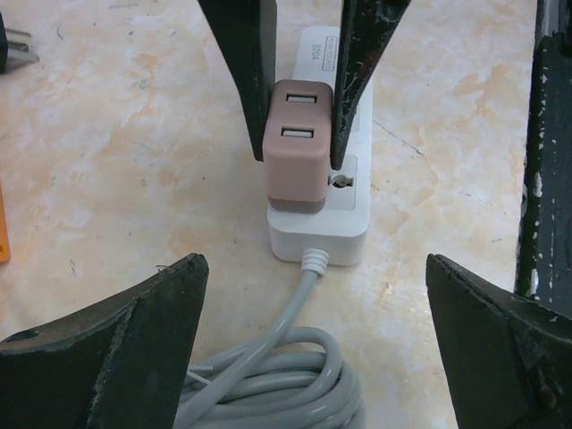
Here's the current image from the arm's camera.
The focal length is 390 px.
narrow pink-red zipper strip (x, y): not in this picture
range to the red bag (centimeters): can't see any red bag
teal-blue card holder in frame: NO
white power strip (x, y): <322, 228>
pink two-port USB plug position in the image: <296, 147>
